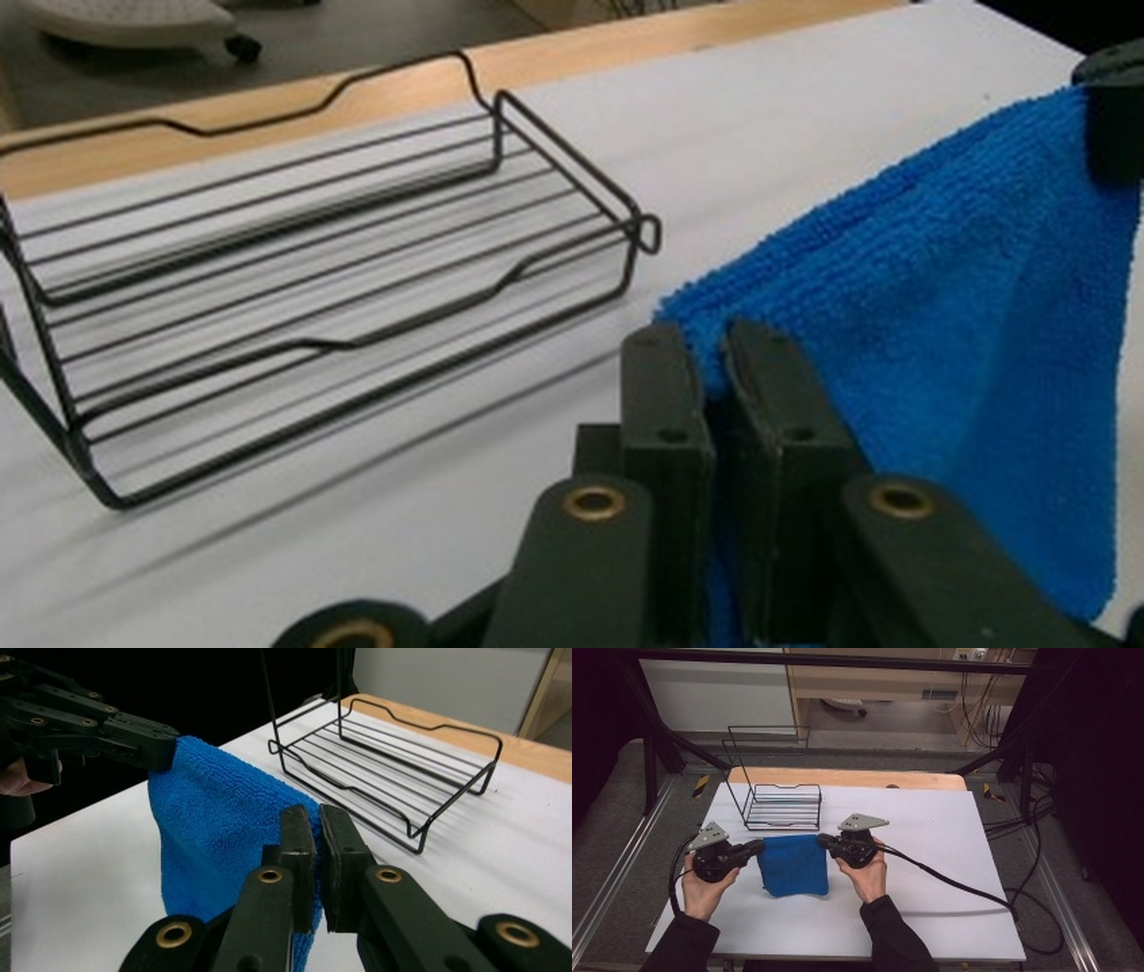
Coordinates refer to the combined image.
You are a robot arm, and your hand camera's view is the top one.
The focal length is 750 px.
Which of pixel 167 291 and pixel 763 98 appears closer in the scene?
pixel 167 291

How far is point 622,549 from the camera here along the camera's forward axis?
0.063 metres

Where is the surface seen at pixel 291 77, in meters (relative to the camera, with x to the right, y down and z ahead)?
(-0.592, -0.523, 1.634)

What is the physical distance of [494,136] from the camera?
14.41 inches

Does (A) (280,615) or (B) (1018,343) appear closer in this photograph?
(B) (1018,343)

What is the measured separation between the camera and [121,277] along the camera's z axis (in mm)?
305

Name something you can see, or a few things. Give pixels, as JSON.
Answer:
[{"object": "wire rack", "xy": [312, 257]}]

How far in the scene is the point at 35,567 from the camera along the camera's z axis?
218 millimetres

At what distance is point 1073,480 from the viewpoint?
0.557 feet

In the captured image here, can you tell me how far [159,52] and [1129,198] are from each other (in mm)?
1872

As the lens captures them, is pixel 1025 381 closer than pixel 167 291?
Yes

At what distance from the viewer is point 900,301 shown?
13.4cm

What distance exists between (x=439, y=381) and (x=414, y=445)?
0.030 metres

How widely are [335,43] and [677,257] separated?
165.8 centimetres

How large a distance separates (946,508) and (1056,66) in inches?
23.66

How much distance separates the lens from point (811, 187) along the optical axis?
15.21 inches

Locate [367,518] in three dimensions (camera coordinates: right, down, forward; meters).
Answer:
(-0.063, 0.060, 0.234)

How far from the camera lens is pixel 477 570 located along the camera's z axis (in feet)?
0.733
